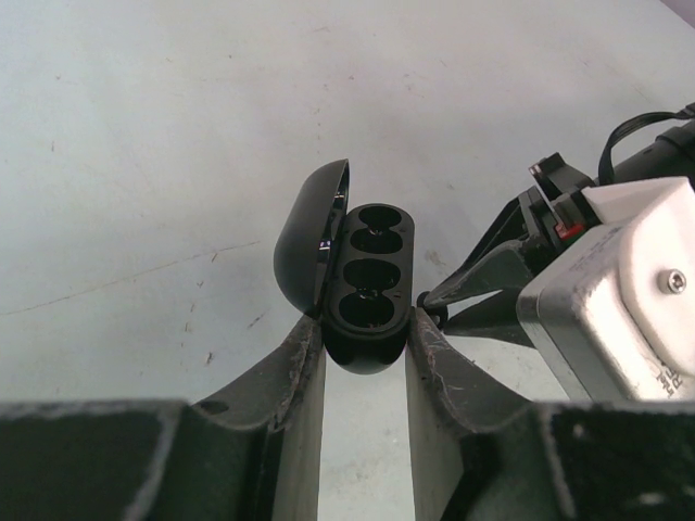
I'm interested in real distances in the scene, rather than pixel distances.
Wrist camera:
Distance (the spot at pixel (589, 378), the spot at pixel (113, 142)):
31 cm
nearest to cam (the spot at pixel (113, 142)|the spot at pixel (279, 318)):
the spot at pixel (279, 318)
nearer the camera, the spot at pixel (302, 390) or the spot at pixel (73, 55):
the spot at pixel (302, 390)
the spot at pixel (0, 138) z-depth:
30 cm
